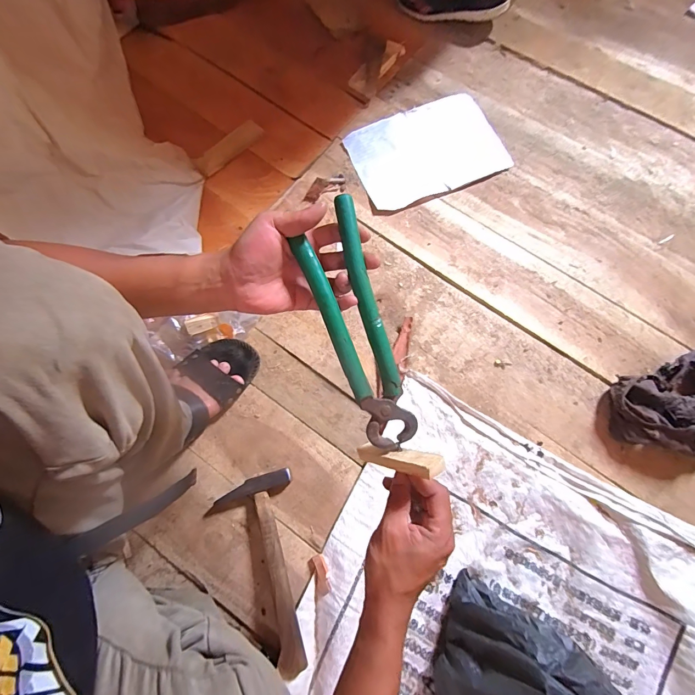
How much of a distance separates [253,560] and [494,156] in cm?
82.9

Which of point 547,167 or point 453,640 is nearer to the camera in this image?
point 453,640

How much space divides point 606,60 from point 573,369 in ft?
2.221

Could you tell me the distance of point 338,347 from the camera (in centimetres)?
35.7

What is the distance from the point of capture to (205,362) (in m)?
0.593

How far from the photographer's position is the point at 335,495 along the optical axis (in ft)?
1.856

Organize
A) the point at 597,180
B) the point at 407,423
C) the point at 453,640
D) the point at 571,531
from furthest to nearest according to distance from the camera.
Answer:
the point at 597,180
the point at 571,531
the point at 453,640
the point at 407,423

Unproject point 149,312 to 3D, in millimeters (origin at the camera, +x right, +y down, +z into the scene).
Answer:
(-190, -33, 350)

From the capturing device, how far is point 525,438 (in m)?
0.581

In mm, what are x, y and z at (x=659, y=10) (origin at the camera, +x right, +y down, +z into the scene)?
(688, -743, 804)

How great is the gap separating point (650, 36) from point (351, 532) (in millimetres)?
1173

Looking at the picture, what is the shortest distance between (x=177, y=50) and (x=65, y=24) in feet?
0.835

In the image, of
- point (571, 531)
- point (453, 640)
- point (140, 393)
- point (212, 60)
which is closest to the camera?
point (140, 393)

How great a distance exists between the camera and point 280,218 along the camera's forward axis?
12.87 inches

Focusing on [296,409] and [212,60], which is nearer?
[296,409]

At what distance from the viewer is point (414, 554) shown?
1.038ft

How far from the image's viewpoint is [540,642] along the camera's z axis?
1.409 feet

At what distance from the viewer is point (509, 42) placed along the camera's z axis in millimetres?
778

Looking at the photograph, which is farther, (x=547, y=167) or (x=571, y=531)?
(x=547, y=167)

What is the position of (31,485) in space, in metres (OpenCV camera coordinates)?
(-0.205, 0.089, 0.236)

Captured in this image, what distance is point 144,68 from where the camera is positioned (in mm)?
838

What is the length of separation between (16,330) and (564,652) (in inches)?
23.49

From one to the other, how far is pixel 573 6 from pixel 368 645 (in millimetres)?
1212
